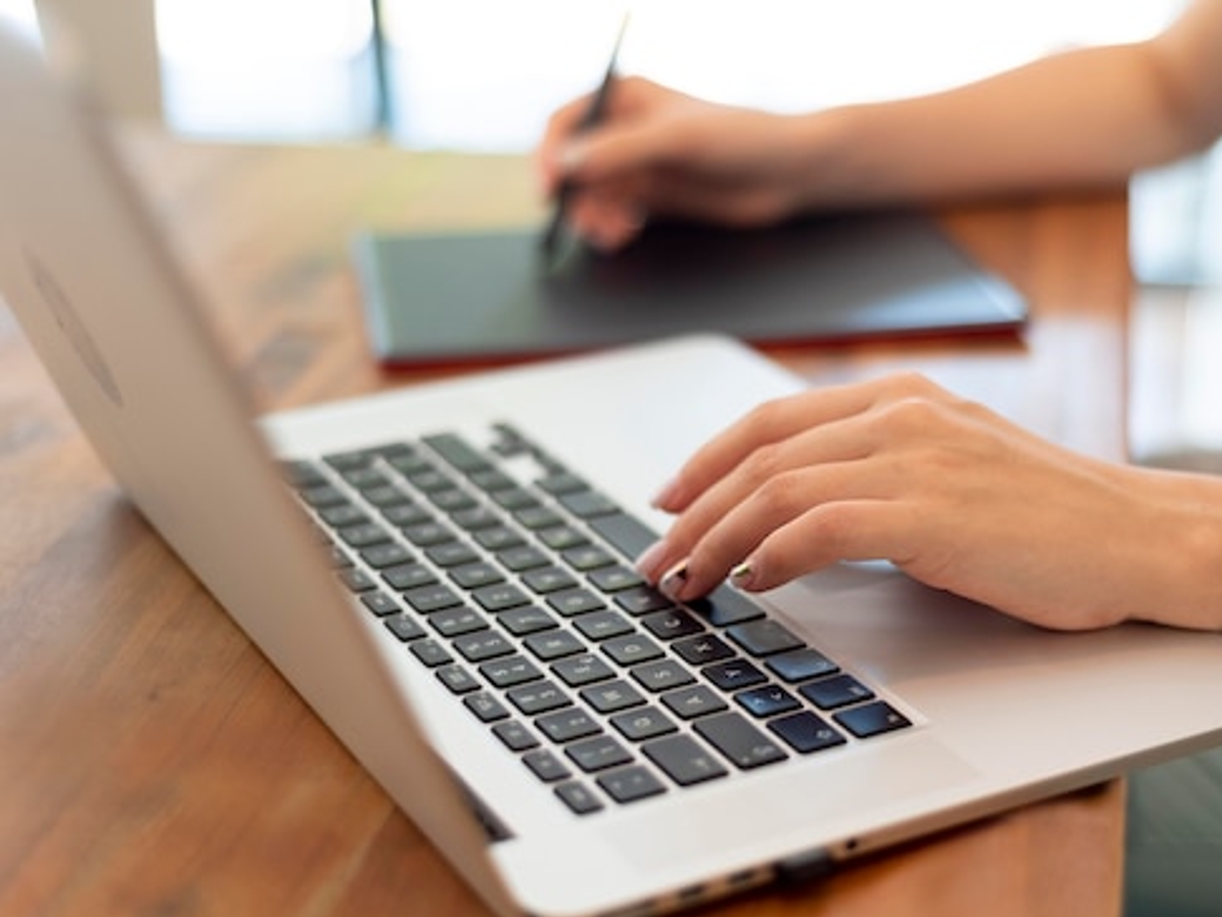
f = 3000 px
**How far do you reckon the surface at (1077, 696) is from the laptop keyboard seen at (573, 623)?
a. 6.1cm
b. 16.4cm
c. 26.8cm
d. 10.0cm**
b

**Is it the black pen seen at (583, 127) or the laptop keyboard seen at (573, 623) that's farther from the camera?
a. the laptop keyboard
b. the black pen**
b

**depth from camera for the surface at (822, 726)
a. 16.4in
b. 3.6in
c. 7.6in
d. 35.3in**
d

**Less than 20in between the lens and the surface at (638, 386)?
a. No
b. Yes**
a

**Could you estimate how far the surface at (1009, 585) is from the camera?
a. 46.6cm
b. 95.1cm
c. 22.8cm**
b

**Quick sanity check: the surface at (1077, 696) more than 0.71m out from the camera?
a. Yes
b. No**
a

